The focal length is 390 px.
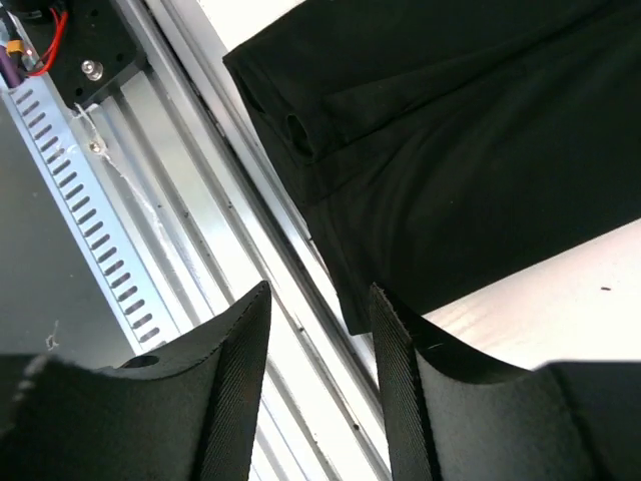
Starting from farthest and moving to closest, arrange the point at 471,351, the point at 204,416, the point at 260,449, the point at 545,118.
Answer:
the point at 260,449 > the point at 545,118 > the point at 471,351 > the point at 204,416

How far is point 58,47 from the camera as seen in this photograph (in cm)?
28.8

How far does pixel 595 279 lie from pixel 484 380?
0.20 metres

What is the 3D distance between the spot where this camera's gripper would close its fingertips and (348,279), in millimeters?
98

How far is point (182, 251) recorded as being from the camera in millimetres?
273

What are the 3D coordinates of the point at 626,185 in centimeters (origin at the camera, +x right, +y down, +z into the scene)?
(16.6, -2.8, 20.7)

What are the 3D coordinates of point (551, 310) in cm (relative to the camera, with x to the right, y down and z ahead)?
(13.4, 4.2, 22.2)

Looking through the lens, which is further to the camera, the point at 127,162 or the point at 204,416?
the point at 127,162

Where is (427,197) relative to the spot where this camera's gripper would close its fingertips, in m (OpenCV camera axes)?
(0.066, -0.041, 0.083)

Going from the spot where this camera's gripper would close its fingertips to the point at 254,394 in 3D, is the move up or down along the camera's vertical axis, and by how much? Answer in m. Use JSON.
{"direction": "down", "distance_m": 0.027}

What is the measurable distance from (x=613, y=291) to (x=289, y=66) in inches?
9.09

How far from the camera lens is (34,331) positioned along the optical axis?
29.7cm

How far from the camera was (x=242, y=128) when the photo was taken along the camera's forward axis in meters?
0.27

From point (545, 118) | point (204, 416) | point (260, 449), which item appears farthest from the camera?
point (260, 449)

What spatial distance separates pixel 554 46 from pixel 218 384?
24.3cm

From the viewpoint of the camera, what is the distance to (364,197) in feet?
0.79

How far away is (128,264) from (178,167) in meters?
0.08

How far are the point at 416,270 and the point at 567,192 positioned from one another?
0.306ft

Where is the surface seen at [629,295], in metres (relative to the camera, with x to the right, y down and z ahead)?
(0.173, 0.032, 0.213)

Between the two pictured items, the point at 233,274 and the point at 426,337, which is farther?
the point at 233,274

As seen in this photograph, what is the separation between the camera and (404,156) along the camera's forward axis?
9.24 inches

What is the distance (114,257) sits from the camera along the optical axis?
282 millimetres

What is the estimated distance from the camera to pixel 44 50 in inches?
11.43

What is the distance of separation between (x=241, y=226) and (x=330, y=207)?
0.06 meters

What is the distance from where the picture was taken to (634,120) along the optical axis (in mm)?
206

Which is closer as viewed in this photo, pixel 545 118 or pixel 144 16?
pixel 545 118

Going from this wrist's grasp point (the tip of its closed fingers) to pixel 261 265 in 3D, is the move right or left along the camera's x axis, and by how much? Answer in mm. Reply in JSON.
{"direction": "left", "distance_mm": 37}
